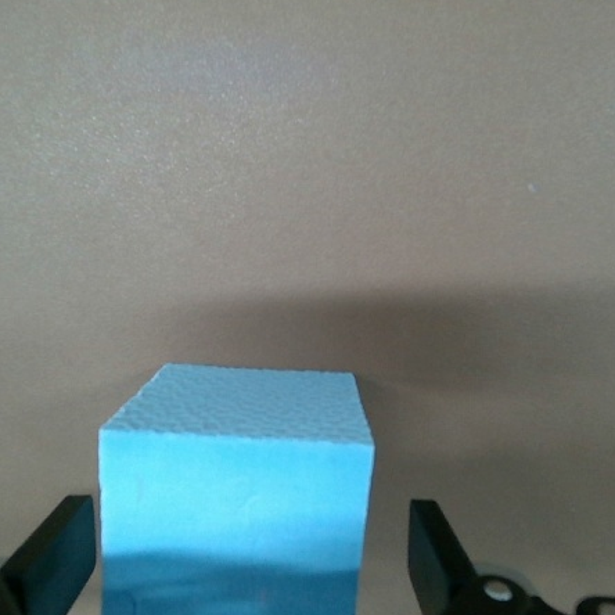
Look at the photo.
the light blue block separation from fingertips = 62 millimetres
